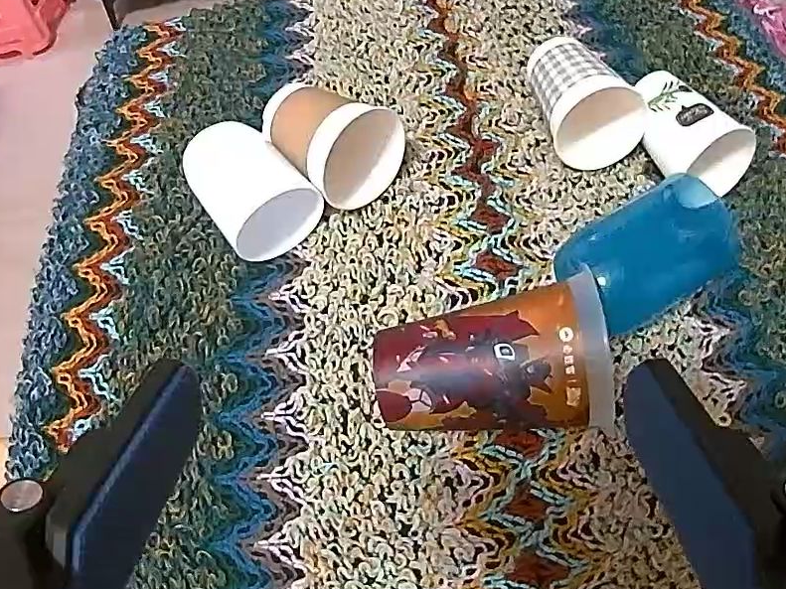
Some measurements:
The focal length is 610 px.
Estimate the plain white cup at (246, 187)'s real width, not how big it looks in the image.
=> 6.0 centimeters
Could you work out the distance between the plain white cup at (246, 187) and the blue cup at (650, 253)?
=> 23.6 centimeters
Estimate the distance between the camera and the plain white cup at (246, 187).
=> 36.0 centimeters
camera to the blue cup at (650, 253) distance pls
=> 31.5 centimeters
